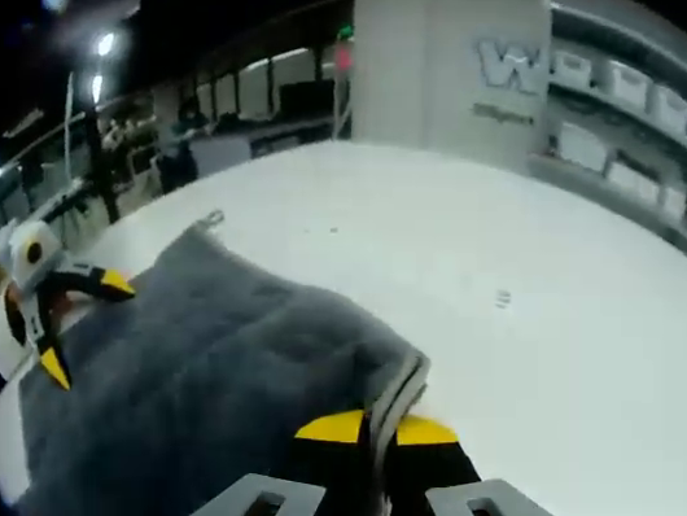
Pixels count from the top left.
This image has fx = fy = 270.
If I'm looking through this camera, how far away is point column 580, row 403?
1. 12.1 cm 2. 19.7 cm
1. 12.1 cm

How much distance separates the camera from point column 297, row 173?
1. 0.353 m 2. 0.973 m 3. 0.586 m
3. 0.586 m

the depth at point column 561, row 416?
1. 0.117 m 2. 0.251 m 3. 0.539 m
1. 0.117 m

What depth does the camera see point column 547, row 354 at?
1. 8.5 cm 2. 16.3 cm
2. 16.3 cm

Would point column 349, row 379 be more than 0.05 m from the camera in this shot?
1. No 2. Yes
2. Yes

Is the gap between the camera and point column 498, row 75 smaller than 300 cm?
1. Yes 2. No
1. Yes

